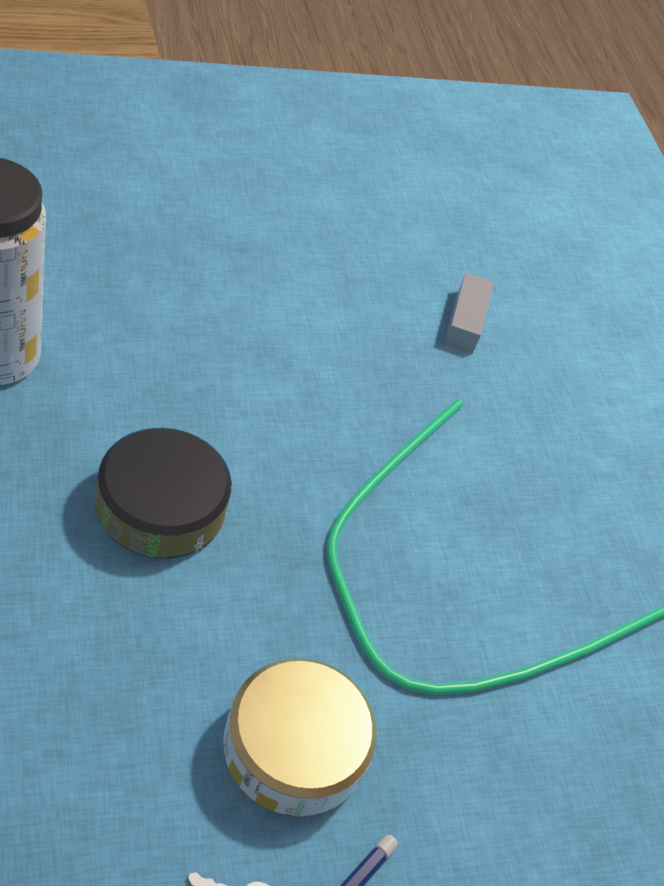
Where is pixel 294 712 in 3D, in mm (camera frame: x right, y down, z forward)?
(-21, 152, 668)

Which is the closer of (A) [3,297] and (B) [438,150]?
(A) [3,297]

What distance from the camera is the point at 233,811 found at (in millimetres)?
662

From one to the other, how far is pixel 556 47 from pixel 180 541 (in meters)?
2.536

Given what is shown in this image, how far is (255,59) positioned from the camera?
2.640 meters

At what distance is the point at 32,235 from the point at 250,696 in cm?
30.7

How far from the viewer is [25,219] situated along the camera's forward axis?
27.85 inches

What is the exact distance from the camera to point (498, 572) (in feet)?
2.639

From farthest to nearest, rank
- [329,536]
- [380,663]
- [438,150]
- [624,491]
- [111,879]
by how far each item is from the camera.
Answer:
[438,150], [624,491], [329,536], [380,663], [111,879]

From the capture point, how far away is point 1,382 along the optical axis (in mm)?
803

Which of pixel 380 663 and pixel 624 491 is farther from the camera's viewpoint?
pixel 624 491

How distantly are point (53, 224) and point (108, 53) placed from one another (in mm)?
947

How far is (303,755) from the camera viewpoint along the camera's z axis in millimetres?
653

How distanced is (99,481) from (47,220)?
279 millimetres

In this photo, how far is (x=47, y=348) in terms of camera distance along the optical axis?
84.2cm

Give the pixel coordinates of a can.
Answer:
[162,492]

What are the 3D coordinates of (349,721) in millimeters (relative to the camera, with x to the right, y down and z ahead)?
(10, 158, 672)

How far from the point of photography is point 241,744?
65.0 cm
